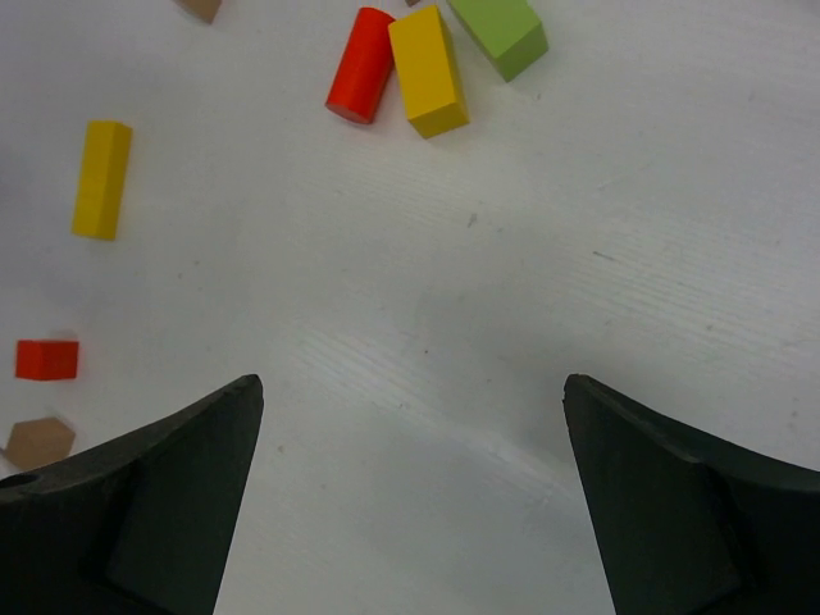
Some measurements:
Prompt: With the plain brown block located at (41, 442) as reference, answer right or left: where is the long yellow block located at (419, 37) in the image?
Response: Right.

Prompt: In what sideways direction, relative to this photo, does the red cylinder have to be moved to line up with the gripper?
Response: Right.

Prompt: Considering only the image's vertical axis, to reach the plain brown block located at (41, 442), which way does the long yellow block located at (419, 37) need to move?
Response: Down.

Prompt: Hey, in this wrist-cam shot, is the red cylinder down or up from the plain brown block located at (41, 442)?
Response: Up.

